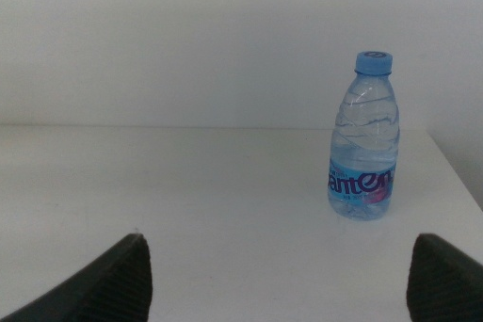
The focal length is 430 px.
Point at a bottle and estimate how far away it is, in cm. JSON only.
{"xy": [365, 135], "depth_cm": 40.4}
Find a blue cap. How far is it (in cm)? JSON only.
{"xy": [374, 61], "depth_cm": 37.8}
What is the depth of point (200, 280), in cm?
37.2
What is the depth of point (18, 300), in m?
0.348
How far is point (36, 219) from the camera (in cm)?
44.6
